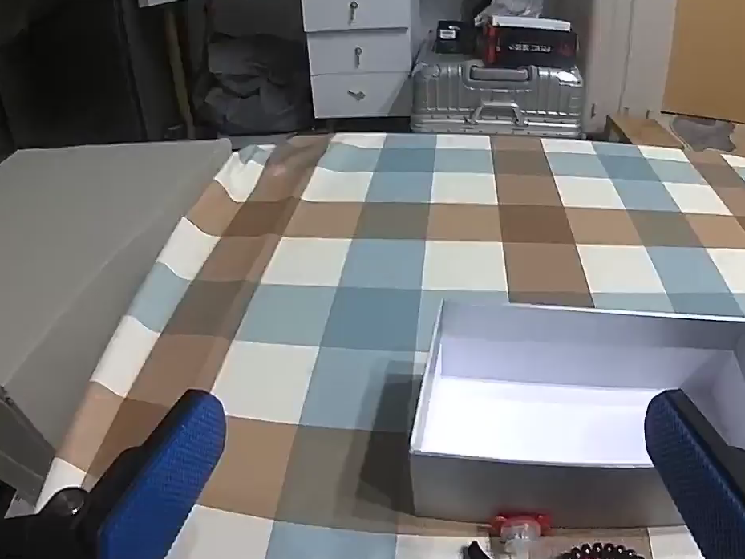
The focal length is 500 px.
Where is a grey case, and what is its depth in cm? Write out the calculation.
Location: (467, 93)
Endpoints: (413, 94), (582, 101)
Apparent size = √((582 - 413)² + (101 - 94)²) = 169 px
Real size ≈ 46.1 cm
Distance from the camera = focal length · real size / apparent size = 500 · 46.1 / 169 = 136.4 cm
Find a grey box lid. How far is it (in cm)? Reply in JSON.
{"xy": [34, 256], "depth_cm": 32.3}
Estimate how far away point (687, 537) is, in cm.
20.2
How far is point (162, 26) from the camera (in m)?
1.526
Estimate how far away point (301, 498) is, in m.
0.228
